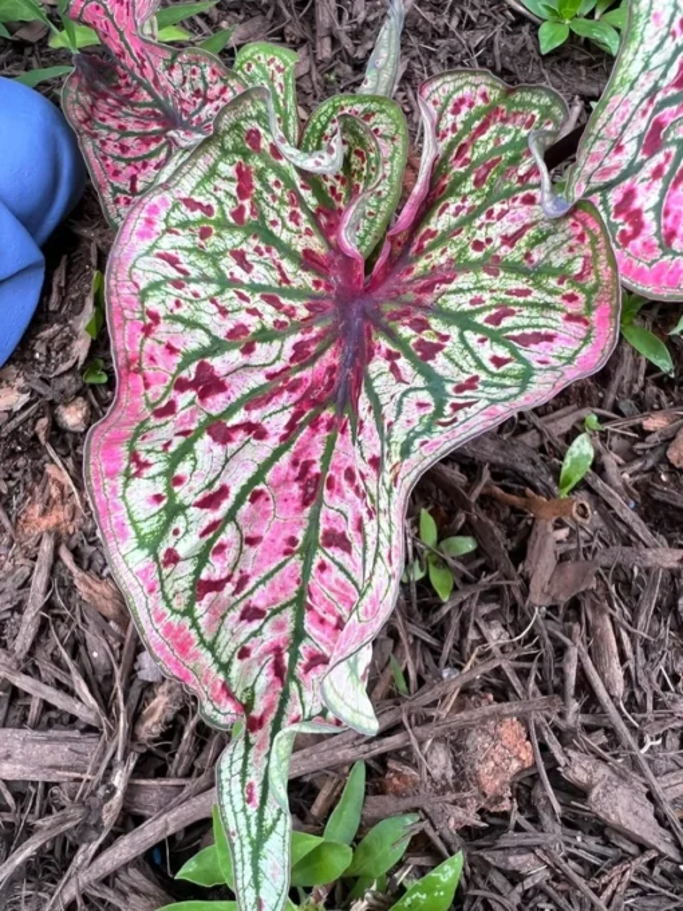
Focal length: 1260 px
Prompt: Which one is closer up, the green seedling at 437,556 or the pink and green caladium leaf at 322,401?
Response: The pink and green caladium leaf

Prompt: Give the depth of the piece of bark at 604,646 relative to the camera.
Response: ~51.9 centimeters

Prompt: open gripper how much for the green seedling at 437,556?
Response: ~2.4 centimeters

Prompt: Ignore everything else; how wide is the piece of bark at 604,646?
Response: ~1.1 centimeters

